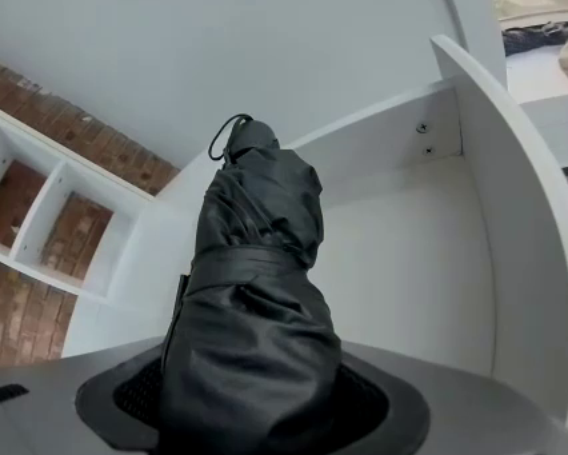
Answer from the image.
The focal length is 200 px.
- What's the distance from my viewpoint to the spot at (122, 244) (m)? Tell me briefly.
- In this image, the depth of the spot at (122, 244) is roughly 0.541 m.
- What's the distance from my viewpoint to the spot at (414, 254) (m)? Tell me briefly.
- In this image, the depth of the spot at (414, 254) is roughly 0.179 m.
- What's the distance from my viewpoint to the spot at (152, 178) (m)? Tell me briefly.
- In this image, the depth of the spot at (152, 178) is roughly 0.734 m.
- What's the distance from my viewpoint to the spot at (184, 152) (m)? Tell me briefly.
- In this image, the depth of the spot at (184, 152) is roughly 0.743 m.
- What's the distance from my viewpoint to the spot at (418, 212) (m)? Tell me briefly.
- In this image, the depth of the spot at (418, 212) is roughly 0.191 m.
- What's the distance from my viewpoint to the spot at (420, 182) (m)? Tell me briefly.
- In this image, the depth of the spot at (420, 182) is roughly 0.201 m.
